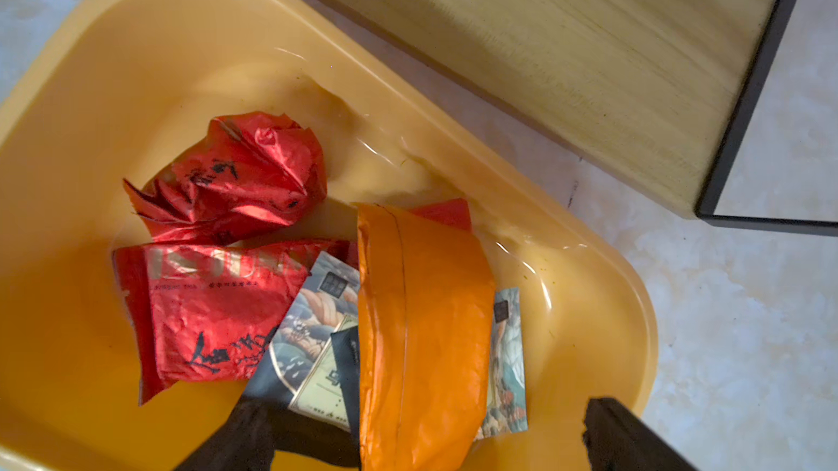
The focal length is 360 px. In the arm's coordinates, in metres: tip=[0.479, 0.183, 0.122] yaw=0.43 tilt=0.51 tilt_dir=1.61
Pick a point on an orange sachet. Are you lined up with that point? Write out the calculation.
Orange sachet: pixel (428, 280)
Spot straight below the gripper: (400, 362)
Offset right in the image ≈ 0.011 m
Offset up in the image ≈ 0.031 m
Image right, in the arm's axes = (cos(yaw), sin(yaw)) = (cos(0.43), sin(0.43)) = (0.909, 0.417)
Image up, in the arm's axes = (-sin(yaw), cos(yaw)) = (-0.417, 0.909)
Move = offset right × image right + offset up × image up = 0.011 × (0.909, 0.417) + 0.031 × (-0.417, 0.909) = (-0.003, 0.033) m
Target = tip + move = (0.479, 0.183) + (-0.003, 0.033) = (0.476, 0.216) m
Distance to move = √((-0.003)² + 0.033²) = 0.033 m
Lined up (within 0.02 m)? 0.033 ≥ 0.02, so no
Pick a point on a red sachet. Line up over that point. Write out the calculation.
Red sachet: pixel (237, 188)
Spot straight below the gripper: (400, 362)
Offset right in the image ≈ -0.062 m
Offset up in the image ≈ 0.064 m
Image right, in the arm's axes = (cos(yaw), sin(yaw)) = (cos(0.43), sin(0.43)) = (0.909, 0.417)
Image up, in the arm's axes = (-sin(yaw), cos(yaw)) = (-0.417, 0.909)
Move = offset right × image right + offset up × image up = -0.062 × (0.909, 0.417) + 0.064 × (-0.417, 0.909) = (-0.083, 0.032) m
Target = tip + move = (0.479, 0.183) + (-0.083, 0.032) = (0.396, 0.215) m
Distance to move = √((-0.083)² + 0.032²) = 0.089 m
Lined up before the move (within 0.02 m)? 0.089 ≥ 0.02, so no
